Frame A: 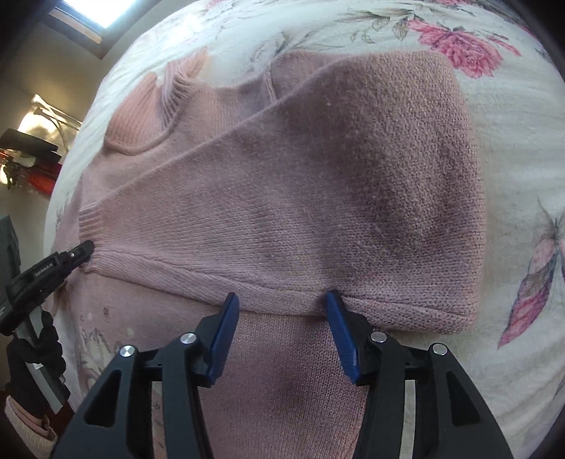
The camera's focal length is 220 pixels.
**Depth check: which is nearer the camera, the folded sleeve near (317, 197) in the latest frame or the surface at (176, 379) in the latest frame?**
the surface at (176, 379) in the latest frame

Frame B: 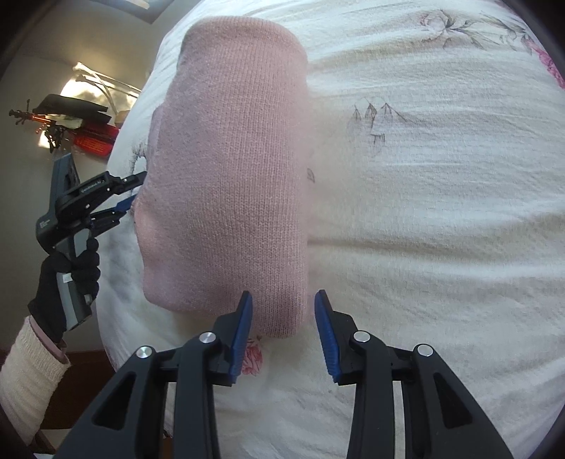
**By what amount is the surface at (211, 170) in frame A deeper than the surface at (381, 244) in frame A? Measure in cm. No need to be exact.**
6 cm

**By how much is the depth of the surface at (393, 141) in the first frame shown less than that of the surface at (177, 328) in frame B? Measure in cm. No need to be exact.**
18 cm

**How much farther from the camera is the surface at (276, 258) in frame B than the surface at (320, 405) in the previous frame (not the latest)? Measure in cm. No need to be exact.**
5 cm

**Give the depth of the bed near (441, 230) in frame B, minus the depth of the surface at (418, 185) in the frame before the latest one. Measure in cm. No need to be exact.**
5 cm

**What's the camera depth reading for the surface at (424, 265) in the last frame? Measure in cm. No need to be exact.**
14 cm

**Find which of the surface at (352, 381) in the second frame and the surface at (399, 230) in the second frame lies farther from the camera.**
the surface at (399, 230) in the second frame

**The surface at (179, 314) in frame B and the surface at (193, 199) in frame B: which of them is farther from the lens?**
the surface at (179, 314) in frame B

